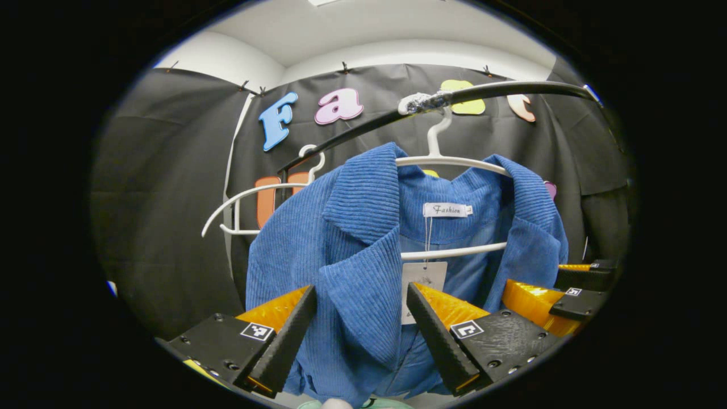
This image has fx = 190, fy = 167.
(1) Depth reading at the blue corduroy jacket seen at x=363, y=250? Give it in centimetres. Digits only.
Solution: 12.4
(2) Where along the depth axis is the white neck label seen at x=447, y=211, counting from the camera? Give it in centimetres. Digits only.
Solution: 15.9
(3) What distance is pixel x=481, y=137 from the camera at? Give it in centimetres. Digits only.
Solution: 48.0
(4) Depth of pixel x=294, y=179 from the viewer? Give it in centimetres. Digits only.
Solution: 63.2
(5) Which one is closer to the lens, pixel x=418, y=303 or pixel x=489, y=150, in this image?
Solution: pixel x=418, y=303
